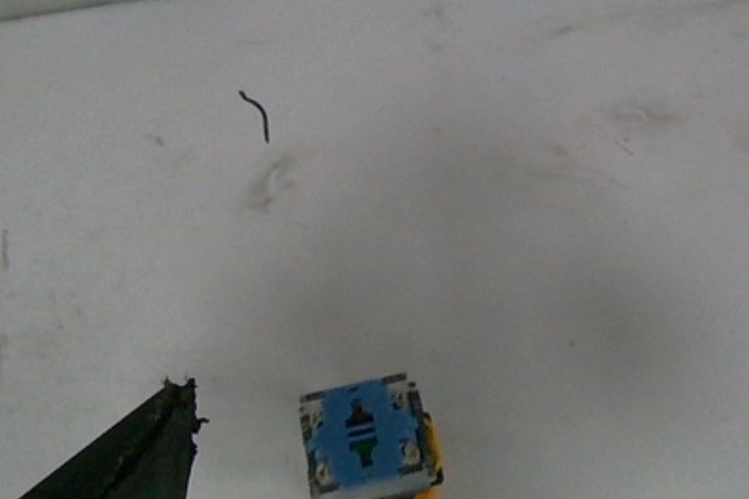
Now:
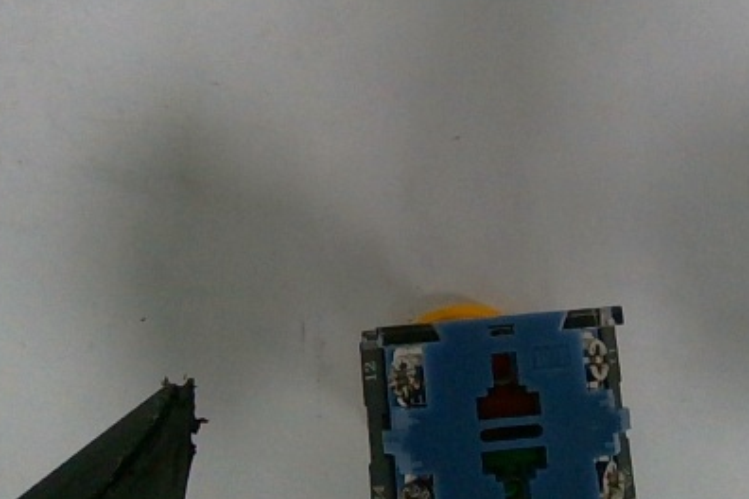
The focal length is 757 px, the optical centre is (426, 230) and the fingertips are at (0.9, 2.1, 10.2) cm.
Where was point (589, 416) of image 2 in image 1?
[394, 420]
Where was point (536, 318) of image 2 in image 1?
[368, 382]
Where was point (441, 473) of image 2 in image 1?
[332, 453]
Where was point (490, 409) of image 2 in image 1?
[351, 423]
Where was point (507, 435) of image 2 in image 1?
[360, 433]
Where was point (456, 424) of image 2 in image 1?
[337, 431]
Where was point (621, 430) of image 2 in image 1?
[411, 424]
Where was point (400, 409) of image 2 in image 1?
[314, 430]
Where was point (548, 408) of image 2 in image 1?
[377, 419]
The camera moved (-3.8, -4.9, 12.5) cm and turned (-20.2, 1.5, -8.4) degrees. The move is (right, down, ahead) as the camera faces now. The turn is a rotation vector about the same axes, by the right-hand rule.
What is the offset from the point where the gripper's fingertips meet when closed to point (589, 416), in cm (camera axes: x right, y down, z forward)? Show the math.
In image 1: (394, 420)
Lens distortion: small
With the camera's turn undone = (394, 420) rotated by (20.2, -1.5, 8.4) degrees = (368, 142)
Parallax in y = 142 - 416 = -274 px
Pixels from centre = 142 - 230 = -88 px
Depth = (focal length * move down - pixels from centre * move ahead) / parallax = (757 * (-4.9) - (-88) * 12.5) / (-274) = (-3709.3 - (-1100)) / (-274) = -2609.3 / (-274) = 9.5 cm
Right of the camera = (x - centre x) * depth / focal length = (589 - 426) * 9.5 / 757 = 2.0 cm
Down from the camera = (y - centre y) * depth / focal length = (416 - 230) * 9.5 / 757 = 2.3 cm
Offset = (right, down, depth) - fingertips = (2.0, 2.3, 9.5) - (0.9, 2.1, 10.2) = (1.1, 0.2, -0.7) cm
Is that point where the fingertips would close? yes
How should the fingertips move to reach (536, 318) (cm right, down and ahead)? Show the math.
In image 1: (368, 382)
Lens distortion: small
With the camera's turn undone = (368, 382) rotated by (20.2, -1.5, 8.4) degrees = (346, 102)
Parallax in y = 102 - 318 = -216 px
Pixels from centre = 102 - 230 = -128 px
Depth = (focal length * move down - pixels from centre * move ahead) / parallax = (757 * (-4.9) - (-128) * 12.5) / (-216) = (-3709.3 - (-1600)) / (-216) = -2109.3 / (-216) = 9.8 cm
Right of the camera = (x - centre x) * depth / focal length = (536 - 426) * 9.8 / 757 = 1.4 cm
Down from the camera = (y - centre y) * depth / focal length = (318 - 230) * 9.8 / 757 = 1.1 cm
Offset = (right, down, depth) - fingertips = (1.4, 1.1, 9.8) - (0.9, 2.1, 10.2) = (0.5, -1.0, -0.4) cm
Is that point where the fingertips would close? maybe
